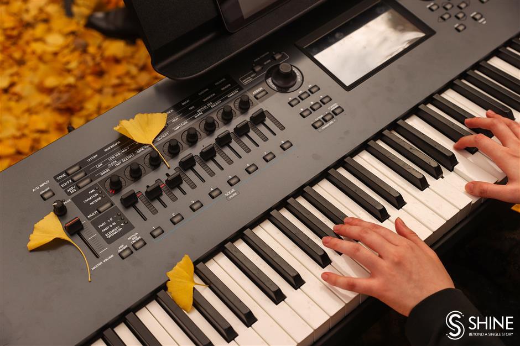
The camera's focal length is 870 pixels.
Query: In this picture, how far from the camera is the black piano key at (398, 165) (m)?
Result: 1.015 m.
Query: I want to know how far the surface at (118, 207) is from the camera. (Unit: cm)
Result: 97.0 cm.
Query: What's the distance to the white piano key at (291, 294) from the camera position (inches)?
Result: 36.6 in.
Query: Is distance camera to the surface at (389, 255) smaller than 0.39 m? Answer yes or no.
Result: No.
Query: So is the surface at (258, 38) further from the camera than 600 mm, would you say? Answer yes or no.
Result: Yes.
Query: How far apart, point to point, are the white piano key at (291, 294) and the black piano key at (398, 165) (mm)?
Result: 207 mm.
